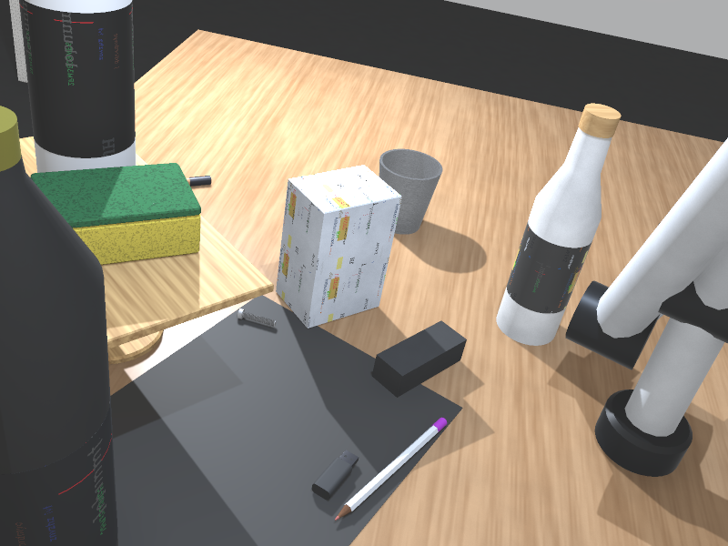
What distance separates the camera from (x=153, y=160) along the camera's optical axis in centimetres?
91.3

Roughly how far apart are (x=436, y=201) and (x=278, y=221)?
20.8 centimetres

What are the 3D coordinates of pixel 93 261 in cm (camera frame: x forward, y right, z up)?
(34.9, -12.4, 0.5)

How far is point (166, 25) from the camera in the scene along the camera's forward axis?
3.61 m

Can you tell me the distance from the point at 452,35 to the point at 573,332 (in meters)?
3.80

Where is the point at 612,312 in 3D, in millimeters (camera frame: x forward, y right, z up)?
(595, 194, -31)

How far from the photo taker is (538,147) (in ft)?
3.65

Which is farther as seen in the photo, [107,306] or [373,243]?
[373,243]

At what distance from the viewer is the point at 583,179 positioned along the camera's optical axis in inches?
25.50

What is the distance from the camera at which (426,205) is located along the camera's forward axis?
0.85 meters

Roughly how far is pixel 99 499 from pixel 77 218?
7.72 inches

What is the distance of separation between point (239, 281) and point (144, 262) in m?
0.07

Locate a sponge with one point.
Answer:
(127,210)

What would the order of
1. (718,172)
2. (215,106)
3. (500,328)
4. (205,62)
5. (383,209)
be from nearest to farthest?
(718,172)
(383,209)
(500,328)
(215,106)
(205,62)

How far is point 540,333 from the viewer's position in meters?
0.73

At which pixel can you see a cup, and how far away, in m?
(409, 187), 0.819 m

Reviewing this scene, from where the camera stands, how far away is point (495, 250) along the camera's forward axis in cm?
86.7

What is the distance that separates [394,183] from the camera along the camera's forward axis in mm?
822

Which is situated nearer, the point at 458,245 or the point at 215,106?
the point at 458,245
